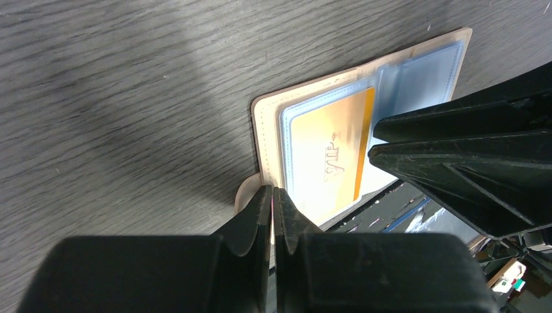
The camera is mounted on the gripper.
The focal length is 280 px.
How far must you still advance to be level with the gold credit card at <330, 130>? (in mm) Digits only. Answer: 26
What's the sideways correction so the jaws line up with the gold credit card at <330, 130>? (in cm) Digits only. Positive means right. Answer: 3.2
